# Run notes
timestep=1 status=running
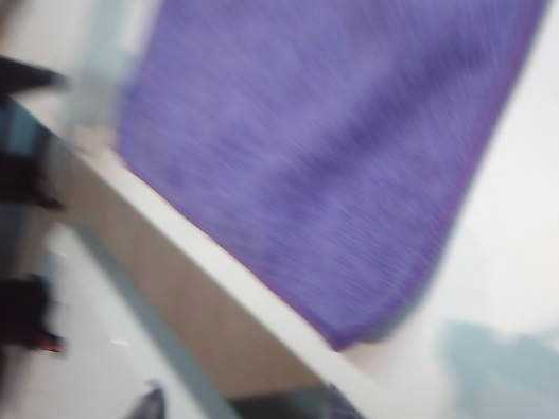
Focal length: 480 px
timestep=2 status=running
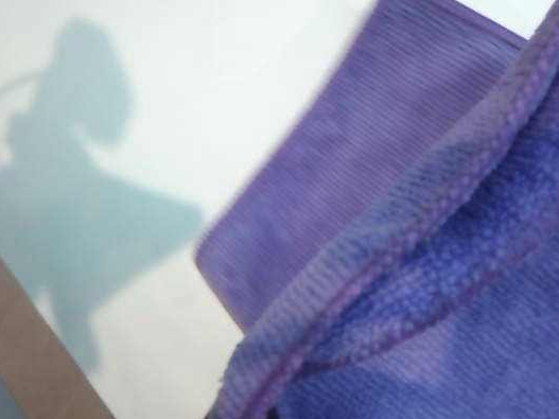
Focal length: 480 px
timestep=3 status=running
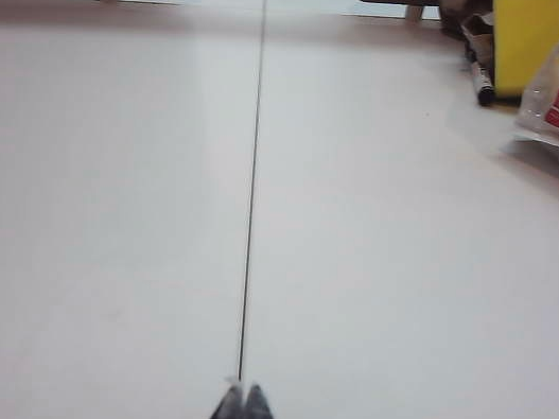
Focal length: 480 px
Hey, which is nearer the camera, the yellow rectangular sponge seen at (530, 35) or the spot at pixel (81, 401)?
the spot at pixel (81, 401)
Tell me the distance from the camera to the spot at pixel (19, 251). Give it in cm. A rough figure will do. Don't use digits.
twenty-eight centimetres
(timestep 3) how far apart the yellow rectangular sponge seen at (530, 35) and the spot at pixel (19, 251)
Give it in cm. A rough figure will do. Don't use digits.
forty-five centimetres
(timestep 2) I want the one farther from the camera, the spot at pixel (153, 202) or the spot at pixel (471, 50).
the spot at pixel (153, 202)
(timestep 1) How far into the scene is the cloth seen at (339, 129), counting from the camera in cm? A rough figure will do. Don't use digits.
twenty-one centimetres
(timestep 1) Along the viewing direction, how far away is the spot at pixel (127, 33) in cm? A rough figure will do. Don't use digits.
forty centimetres
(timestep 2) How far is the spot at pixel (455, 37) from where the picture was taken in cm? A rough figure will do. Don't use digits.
seventeen centimetres
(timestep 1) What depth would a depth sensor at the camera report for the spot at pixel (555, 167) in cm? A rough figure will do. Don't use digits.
fourteen centimetres
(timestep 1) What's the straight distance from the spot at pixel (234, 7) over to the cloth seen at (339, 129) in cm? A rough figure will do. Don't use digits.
eleven centimetres
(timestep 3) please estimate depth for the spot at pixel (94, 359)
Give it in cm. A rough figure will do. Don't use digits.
twenty-three centimetres
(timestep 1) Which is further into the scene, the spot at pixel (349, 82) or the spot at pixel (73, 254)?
the spot at pixel (73, 254)
